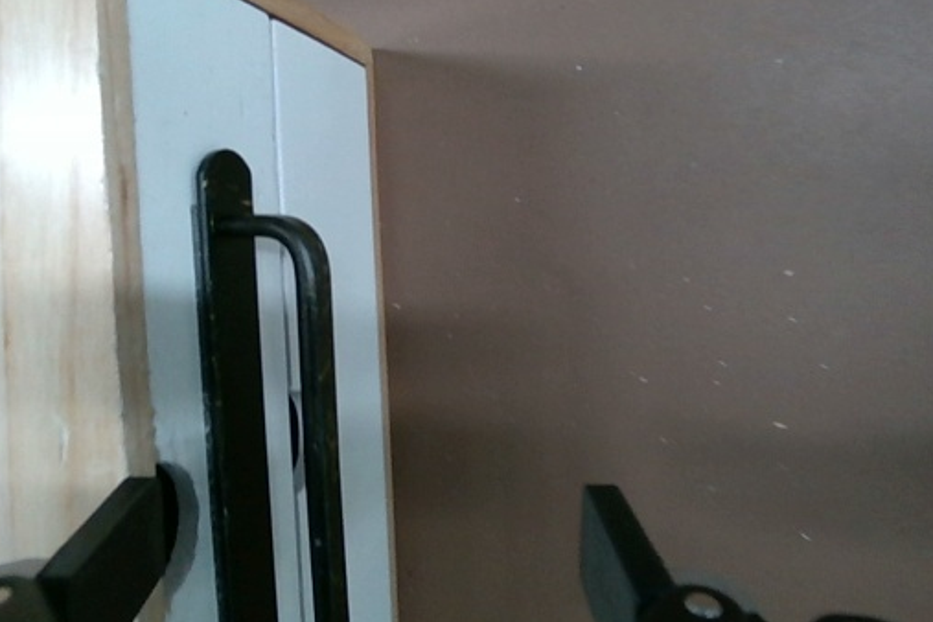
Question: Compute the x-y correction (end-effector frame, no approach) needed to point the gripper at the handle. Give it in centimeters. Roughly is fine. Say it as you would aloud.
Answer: Left by five centimetres, up by four centimetres

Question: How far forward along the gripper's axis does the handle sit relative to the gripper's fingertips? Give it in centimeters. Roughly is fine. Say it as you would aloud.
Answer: Five centimetres

